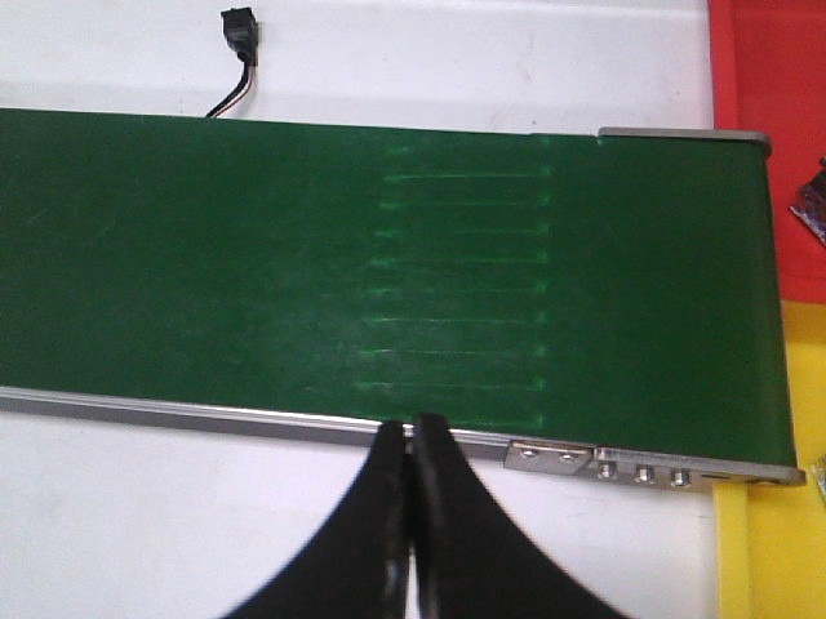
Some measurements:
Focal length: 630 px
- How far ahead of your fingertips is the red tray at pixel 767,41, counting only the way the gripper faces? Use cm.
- 34.0 centimetres from the fingertips.
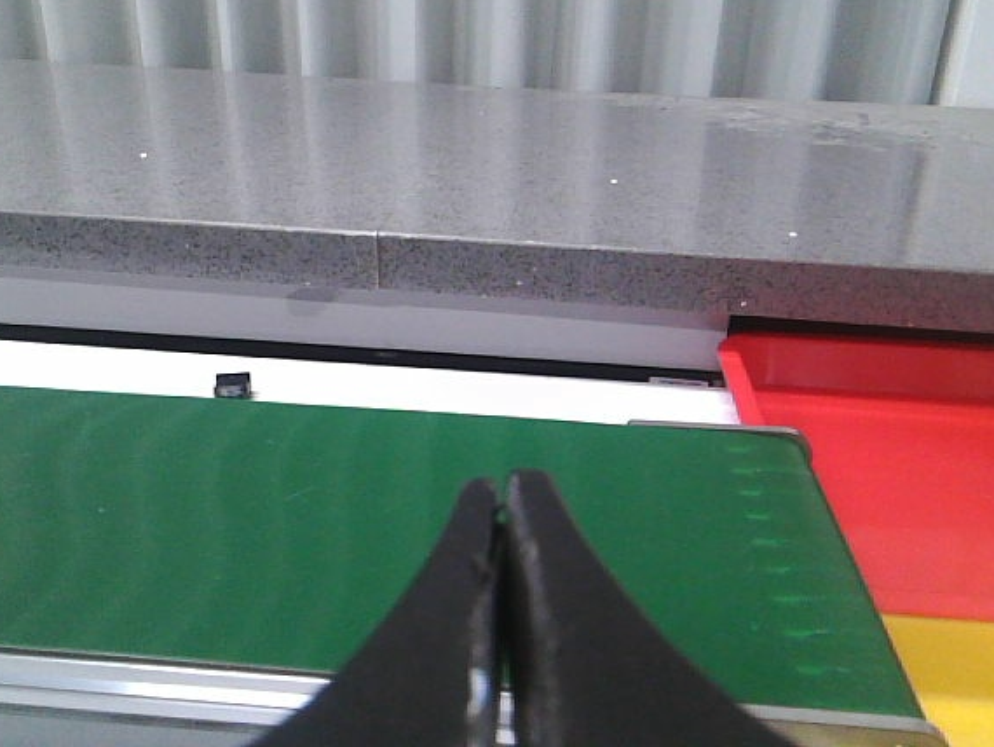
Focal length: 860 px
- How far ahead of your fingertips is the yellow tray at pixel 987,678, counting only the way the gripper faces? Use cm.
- 16.6 centimetres from the fingertips.
